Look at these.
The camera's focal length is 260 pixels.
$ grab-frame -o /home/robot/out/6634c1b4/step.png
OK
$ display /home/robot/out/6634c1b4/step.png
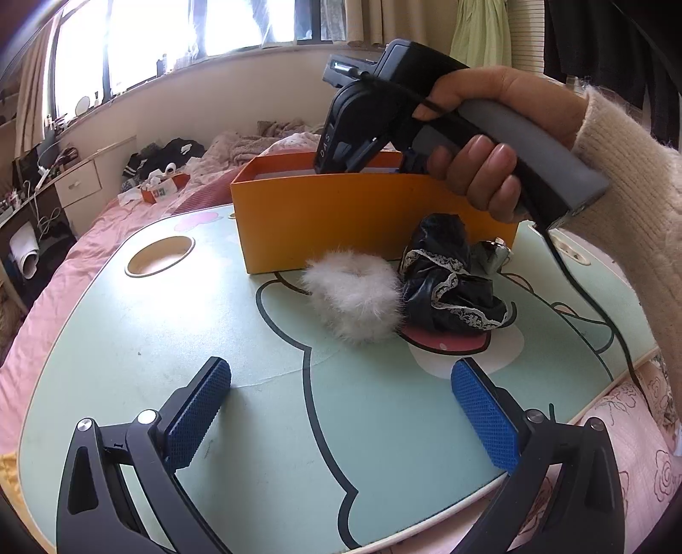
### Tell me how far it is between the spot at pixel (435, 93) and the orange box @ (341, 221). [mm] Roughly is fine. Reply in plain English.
Roughly 103 mm in a straight line.

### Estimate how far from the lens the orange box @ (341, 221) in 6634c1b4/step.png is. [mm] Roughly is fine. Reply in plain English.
That's 170 mm.

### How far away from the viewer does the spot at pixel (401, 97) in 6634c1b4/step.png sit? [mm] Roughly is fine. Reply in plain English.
I'd estimate 113 mm.

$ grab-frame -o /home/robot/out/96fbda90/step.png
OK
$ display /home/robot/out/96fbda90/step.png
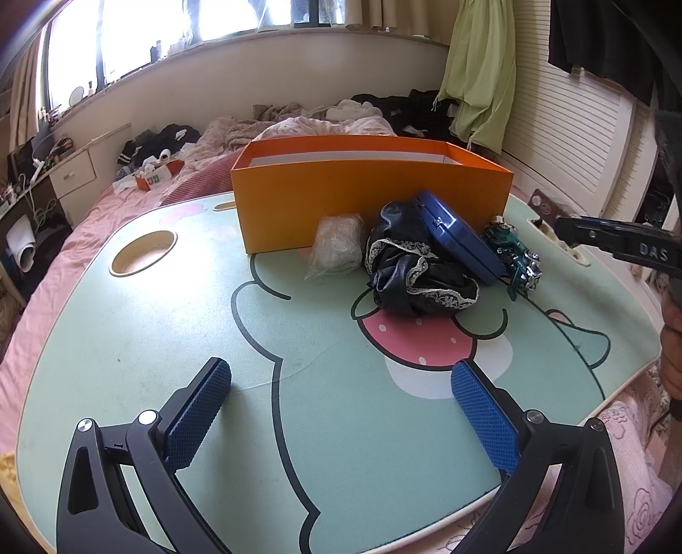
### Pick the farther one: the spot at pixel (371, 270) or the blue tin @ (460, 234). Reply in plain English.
The spot at pixel (371, 270) is the farther one.

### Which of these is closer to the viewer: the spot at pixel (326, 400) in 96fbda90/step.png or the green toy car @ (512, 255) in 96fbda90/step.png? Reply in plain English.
The closer one is the spot at pixel (326, 400) in 96fbda90/step.png.

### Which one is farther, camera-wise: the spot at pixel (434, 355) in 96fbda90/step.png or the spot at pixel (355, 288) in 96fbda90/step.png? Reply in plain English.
The spot at pixel (355, 288) in 96fbda90/step.png is further.

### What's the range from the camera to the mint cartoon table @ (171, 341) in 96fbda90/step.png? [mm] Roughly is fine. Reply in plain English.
It's about 122 mm away.

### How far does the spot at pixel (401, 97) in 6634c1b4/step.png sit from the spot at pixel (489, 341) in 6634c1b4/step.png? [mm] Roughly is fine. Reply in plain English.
Close to 149 mm.

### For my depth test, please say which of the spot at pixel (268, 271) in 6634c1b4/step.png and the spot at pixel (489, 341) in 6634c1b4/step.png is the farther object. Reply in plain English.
Farther: the spot at pixel (268, 271) in 6634c1b4/step.png

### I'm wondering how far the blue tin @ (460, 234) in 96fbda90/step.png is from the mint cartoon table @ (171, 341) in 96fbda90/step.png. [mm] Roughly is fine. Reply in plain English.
Looks like 173 mm.

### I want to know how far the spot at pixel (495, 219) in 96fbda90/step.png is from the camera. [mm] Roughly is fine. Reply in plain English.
184 mm.

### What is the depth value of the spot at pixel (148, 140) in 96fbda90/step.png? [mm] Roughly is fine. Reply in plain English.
937 mm.

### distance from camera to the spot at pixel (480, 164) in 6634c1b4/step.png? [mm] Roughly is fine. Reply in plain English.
Approximately 115 mm.

